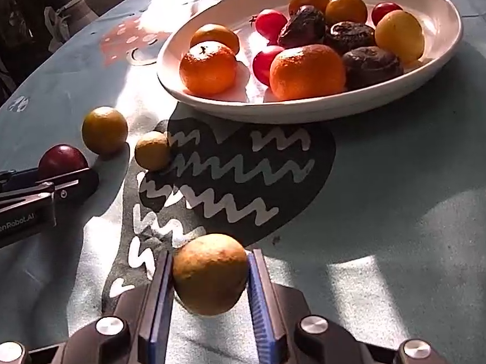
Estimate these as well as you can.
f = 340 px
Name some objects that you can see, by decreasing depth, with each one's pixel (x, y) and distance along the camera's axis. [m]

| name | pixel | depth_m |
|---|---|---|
| red cherry tomato | [268, 23] | 0.276 |
| red cherry tomato | [381, 9] | 0.232 |
| dark brown dried mushroom | [306, 26] | 0.232 |
| red cherry tomato | [262, 62] | 0.229 |
| dark brown dried mushroom | [343, 37] | 0.221 |
| dark brown dried mushroom | [370, 66] | 0.184 |

